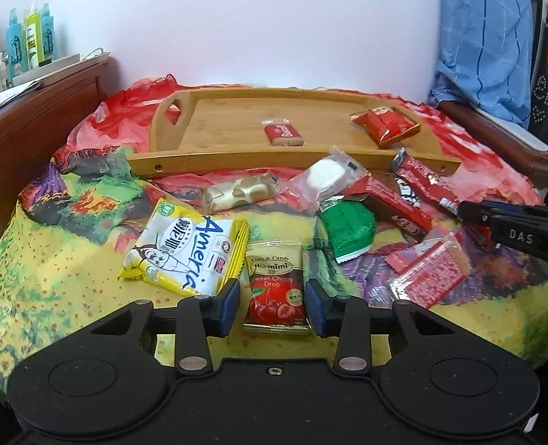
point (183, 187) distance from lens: 23.7 cm
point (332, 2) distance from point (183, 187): 65.6 cm
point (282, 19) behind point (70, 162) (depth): 26.9 cm
